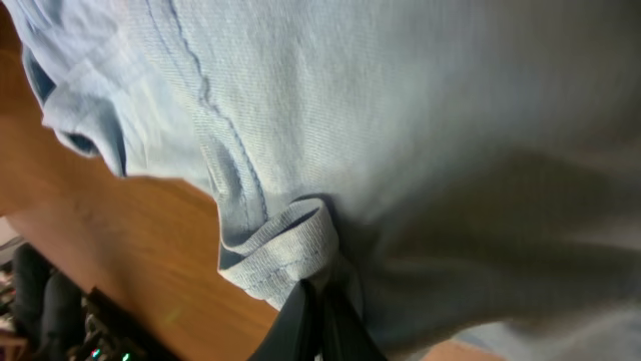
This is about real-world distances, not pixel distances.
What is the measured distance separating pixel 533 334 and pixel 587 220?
45 mm

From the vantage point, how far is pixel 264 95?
0.124m

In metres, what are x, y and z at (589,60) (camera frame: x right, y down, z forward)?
(0.066, -0.029, 0.078)

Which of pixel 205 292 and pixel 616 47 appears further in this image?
pixel 205 292

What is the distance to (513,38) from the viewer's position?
0.083 meters

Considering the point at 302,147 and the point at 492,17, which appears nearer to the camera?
the point at 492,17

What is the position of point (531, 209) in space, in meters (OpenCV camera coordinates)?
(0.066, 0.009, 0.099)

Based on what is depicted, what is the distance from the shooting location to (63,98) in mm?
187

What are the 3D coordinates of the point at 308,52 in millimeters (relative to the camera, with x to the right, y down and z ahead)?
(-3, -43, 111)

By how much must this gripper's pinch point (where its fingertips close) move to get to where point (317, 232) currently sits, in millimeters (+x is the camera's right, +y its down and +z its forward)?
(0, -15, 30)

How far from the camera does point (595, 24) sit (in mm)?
75

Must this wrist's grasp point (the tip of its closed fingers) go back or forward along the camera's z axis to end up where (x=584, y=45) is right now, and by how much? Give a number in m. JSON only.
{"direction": "back", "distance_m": 0.017}

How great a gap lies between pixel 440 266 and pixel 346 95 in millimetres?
70

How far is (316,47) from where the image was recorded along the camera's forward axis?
10.9cm

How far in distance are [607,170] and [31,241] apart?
2.931ft

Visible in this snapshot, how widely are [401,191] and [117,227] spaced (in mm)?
318

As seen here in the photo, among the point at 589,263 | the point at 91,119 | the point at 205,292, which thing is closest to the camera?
the point at 589,263

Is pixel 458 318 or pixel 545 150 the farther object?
pixel 458 318

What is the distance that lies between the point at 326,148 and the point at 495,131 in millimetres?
57

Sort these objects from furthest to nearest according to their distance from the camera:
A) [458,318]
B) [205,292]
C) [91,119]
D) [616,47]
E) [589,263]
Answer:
[205,292] > [91,119] > [458,318] > [589,263] > [616,47]

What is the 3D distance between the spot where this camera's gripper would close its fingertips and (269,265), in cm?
4.5

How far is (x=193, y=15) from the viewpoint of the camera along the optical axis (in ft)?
0.426

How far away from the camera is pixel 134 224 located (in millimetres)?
297

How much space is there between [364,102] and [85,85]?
0.170 m

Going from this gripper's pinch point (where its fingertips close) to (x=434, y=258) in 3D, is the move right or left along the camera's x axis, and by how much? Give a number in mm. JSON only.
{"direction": "right", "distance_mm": 43}

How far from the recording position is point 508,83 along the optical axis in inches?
3.46

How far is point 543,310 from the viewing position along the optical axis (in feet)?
0.341
